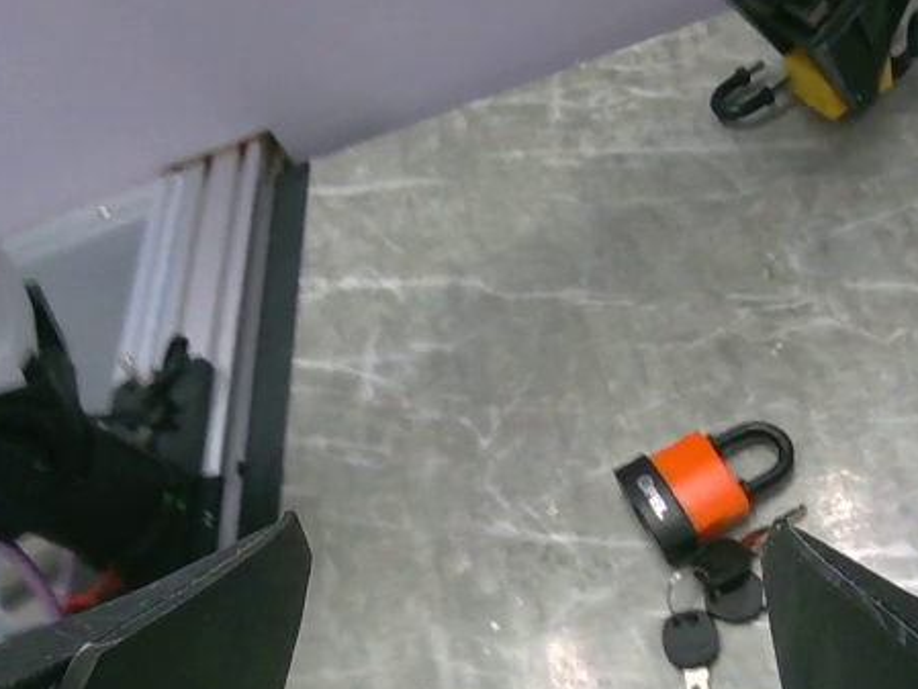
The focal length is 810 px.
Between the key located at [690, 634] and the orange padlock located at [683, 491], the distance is 5.8 cm.
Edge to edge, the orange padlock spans 4.3 cm.
